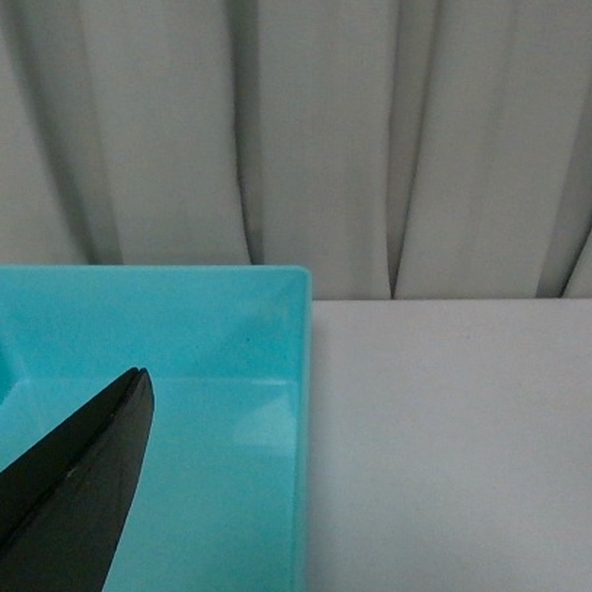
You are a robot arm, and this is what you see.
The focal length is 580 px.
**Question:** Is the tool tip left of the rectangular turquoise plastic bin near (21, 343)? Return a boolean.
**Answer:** false

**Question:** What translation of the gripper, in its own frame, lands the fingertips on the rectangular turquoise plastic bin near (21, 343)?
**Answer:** 23.4 centimeters to the left, then 20.7 centimeters down, then 26.3 centimeters forward

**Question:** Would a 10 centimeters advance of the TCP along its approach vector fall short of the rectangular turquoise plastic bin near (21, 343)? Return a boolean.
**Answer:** true

